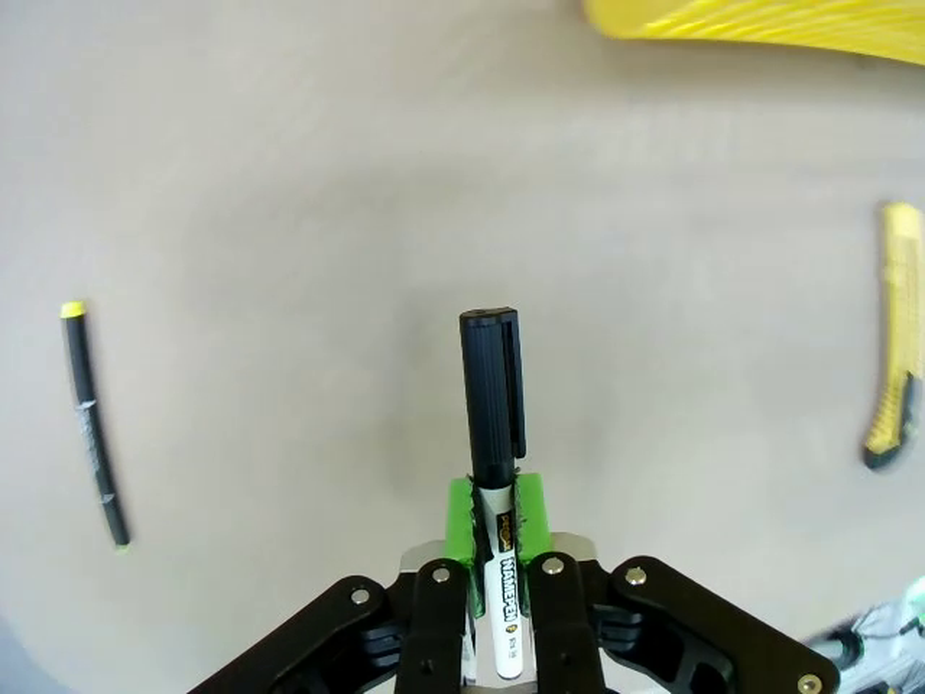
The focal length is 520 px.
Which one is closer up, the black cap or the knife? black cap
